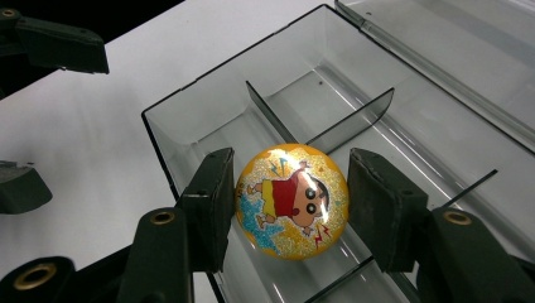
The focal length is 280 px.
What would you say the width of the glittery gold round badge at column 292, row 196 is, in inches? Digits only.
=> 1.4
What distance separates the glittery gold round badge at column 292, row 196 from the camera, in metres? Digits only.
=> 0.086
